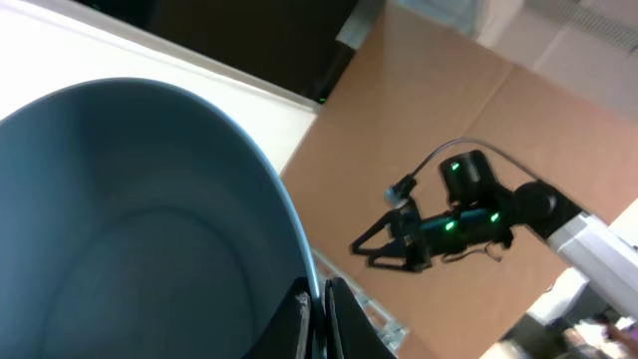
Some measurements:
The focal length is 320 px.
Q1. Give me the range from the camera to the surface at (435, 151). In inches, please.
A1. It's roughly 36.3 inches from the lens.

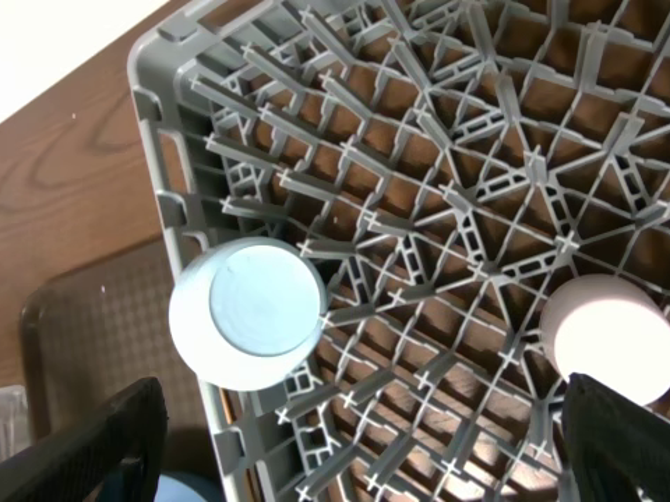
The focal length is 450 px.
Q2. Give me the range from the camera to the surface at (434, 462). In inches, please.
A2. It's roughly 13.6 inches from the lens.

